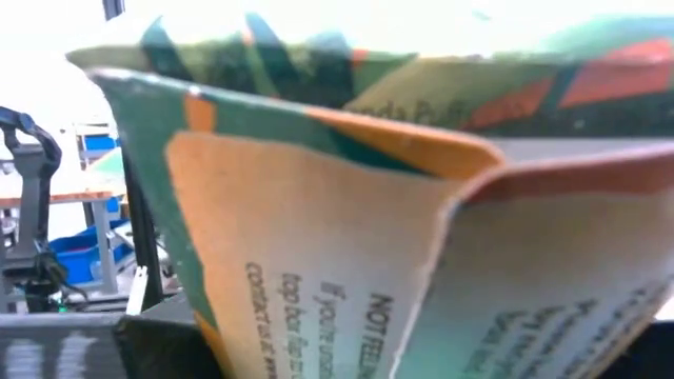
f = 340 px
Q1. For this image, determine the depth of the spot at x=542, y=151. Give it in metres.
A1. 0.041 m

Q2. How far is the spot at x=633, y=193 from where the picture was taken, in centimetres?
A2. 4.2 cm

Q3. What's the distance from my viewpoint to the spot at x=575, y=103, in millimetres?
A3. 41 mm

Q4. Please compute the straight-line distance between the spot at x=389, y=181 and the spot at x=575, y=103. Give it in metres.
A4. 0.024 m

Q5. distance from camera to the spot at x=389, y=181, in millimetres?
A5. 44 mm

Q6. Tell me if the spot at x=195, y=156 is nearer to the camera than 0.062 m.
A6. Yes

